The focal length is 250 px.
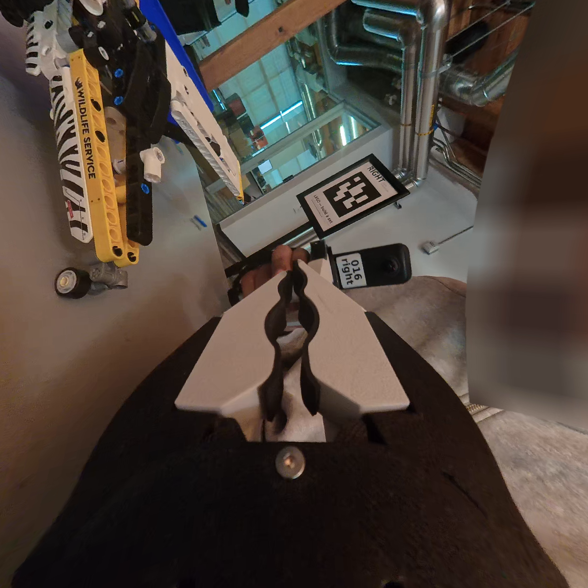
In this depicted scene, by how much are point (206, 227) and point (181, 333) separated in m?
0.244

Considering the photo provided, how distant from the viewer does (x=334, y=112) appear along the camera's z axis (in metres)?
3.602

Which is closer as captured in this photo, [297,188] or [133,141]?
[133,141]

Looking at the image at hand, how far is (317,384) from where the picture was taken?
7.1cm

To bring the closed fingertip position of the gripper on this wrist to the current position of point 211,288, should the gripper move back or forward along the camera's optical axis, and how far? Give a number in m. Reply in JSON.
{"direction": "forward", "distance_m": 0.134}

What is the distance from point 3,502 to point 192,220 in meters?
0.325

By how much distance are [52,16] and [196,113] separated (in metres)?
0.080

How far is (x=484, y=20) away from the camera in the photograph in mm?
2298

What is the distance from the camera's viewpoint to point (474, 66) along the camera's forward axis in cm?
258.9

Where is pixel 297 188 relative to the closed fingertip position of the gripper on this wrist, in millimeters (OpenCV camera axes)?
(40, -1306, 2944)

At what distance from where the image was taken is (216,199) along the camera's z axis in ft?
12.834

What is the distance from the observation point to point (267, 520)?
43mm

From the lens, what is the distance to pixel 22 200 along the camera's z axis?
12.4 centimetres

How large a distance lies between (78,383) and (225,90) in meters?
6.137

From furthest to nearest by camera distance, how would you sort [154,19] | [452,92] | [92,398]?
[452,92], [154,19], [92,398]

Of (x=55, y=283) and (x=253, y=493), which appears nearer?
(x=253, y=493)

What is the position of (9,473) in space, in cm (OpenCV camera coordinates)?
(-8.7, 5.5, 7.5)

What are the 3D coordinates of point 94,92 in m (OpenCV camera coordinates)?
(-0.095, -0.096, 0.118)

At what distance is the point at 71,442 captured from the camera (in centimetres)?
9.3

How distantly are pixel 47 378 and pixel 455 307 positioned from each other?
1.300 ft

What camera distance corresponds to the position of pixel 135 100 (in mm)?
120

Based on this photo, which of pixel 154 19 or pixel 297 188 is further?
pixel 297 188

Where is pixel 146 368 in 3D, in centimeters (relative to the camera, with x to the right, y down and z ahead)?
(-8.5, 4.3, 14.2)

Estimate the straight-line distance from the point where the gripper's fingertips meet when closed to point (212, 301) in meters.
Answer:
0.148

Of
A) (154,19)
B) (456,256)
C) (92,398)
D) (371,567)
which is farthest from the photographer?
(456,256)

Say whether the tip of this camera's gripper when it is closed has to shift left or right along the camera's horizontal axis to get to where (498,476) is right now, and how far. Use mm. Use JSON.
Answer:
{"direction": "right", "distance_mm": 43}

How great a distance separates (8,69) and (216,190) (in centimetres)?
407.3
